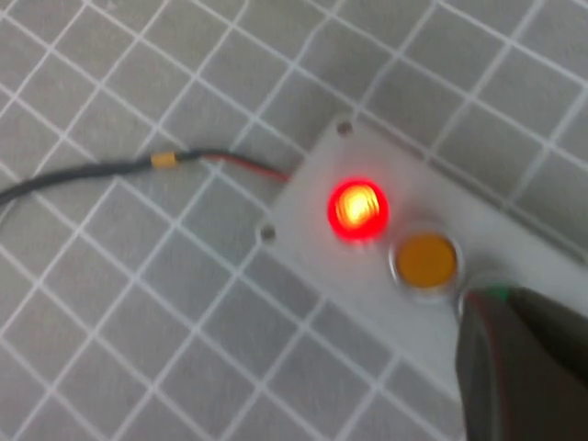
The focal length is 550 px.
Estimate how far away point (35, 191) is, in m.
0.355
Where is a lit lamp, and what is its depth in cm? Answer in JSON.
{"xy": [357, 209], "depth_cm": 23.3}
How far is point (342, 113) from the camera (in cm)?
32.8
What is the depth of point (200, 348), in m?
0.316
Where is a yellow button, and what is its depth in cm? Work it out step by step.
Position in the image: (425, 259)
Edge pixels: (395, 261), (457, 261)
Span in pixels = 457 - 395 = 62 px
Real span ≈ 2.4 cm
Distance from the camera = focal length * real span / span in pixels = 550 * 2.4 / 62 = 21.3 cm
